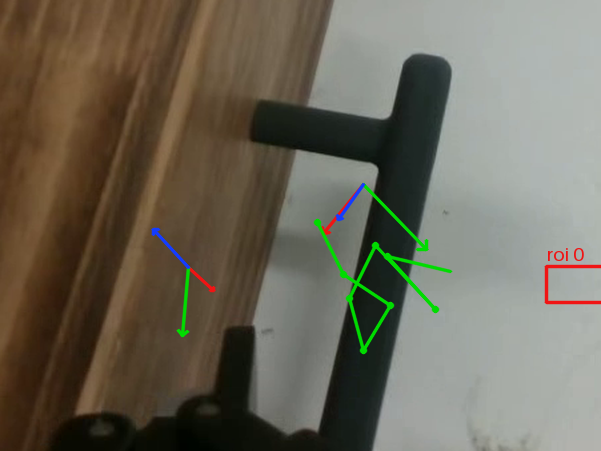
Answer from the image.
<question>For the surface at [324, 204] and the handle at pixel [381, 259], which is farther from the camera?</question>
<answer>the surface at [324, 204]</answer>
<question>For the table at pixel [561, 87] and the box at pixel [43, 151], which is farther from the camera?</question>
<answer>the table</answer>
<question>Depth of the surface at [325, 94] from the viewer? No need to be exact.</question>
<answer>311mm</answer>
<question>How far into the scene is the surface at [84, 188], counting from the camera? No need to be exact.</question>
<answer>168mm</answer>
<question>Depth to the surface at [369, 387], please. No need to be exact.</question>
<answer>214mm</answer>
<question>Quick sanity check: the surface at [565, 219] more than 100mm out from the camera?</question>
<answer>yes</answer>
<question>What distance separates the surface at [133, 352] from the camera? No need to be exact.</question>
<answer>185mm</answer>
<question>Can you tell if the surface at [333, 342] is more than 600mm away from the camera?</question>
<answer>no</answer>
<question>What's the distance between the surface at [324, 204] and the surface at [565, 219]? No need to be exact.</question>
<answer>86mm</answer>
